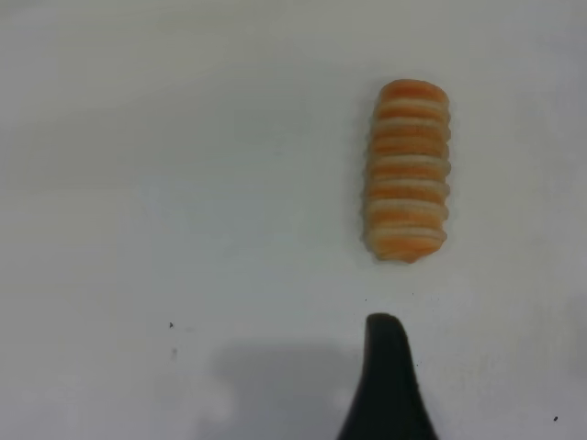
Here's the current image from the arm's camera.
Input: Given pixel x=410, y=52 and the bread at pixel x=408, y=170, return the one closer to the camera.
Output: bread at pixel x=408, y=170
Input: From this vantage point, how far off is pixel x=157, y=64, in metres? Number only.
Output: 0.504
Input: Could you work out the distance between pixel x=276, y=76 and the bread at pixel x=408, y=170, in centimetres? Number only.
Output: 15.1
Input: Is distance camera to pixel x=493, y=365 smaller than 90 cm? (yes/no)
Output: yes
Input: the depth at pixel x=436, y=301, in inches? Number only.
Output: 17.3
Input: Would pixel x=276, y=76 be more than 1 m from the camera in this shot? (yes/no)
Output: no
